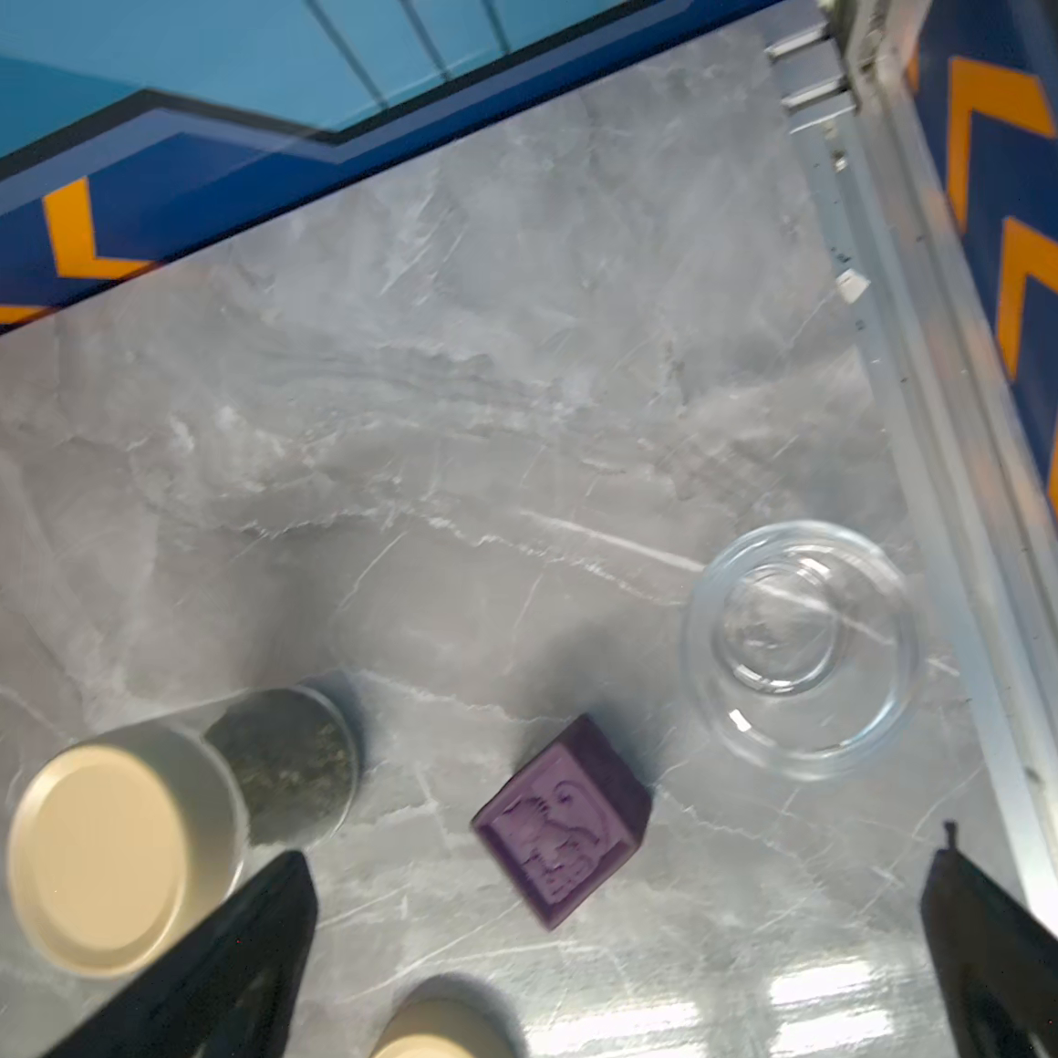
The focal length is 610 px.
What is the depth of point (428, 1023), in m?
0.313
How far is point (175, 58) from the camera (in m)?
0.281
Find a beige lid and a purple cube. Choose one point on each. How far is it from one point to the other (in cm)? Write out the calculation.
Beige lid: at (445, 1051), depth: about 30.4 cm
Purple cube: at (560, 826), depth: about 26.5 cm
Difference across the image: about 13.5 cm
Depth difference = 30.4 - 26.5 = 3.9 cm
Distance = sqrt(difference across the image^2 + depth difference^2) = sqrt(13.5^2 + 3.9^2) = 14.1 cm
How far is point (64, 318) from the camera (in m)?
0.385
